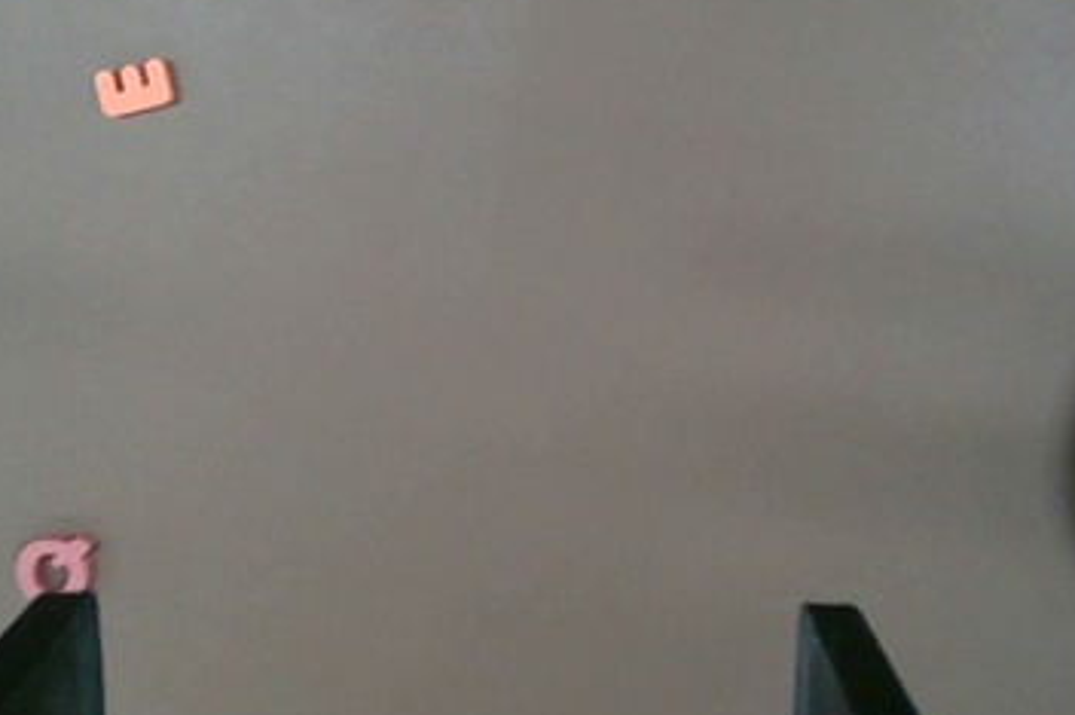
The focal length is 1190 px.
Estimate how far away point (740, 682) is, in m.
0.531
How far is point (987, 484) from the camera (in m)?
0.517
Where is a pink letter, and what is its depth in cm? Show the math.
Position in the image: (56, 563)
Endpoints: (17, 569), (96, 559)
Size in pixels = sqrt((96 - 17)^2 + (569 - 559)^2) = 80 px
Actual size: about 3.7 cm
Distance = focal length * actual size / size in pixels = 1190 * 3.7 / 80 = 55.0 cm
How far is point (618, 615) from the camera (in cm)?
53.1
